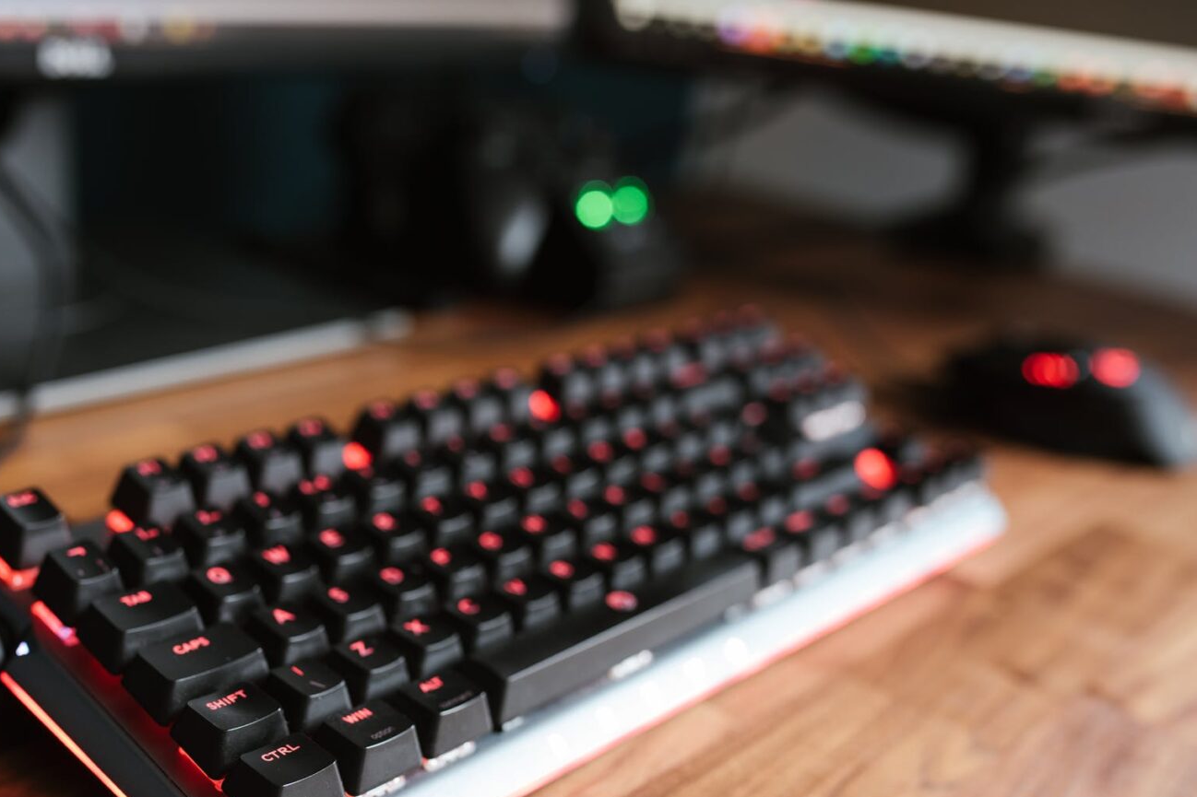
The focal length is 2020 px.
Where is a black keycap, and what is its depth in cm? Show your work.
Pixel: (594, 651)
Opposite edges: (488, 690), (756, 566)
Size in pixels = sqrt((756 - 488)^2 + (690 - 566)^2) = 295 px
True size ≈ 7.3 cm
Distance = focal length * true size / size in pixels = 2020 * 7.3 / 295 = 50.0 cm
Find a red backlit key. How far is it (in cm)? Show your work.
Pixel: (191, 668)
Opposite edges: (126, 688), (259, 647)
Size in pixels = sqrt((259 - 126)^2 + (688 - 647)^2) = 139 px
True size ≈ 3.1 cm
Distance = focal length * true size / size in pixels = 2020 * 3.1 / 139 = 45.1 cm
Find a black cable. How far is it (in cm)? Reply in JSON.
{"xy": [39, 344], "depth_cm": 65.3}
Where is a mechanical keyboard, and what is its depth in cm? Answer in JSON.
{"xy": [452, 590], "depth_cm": 49.3}
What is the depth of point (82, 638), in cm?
45.3
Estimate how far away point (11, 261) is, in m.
0.699
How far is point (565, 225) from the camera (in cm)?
78.9
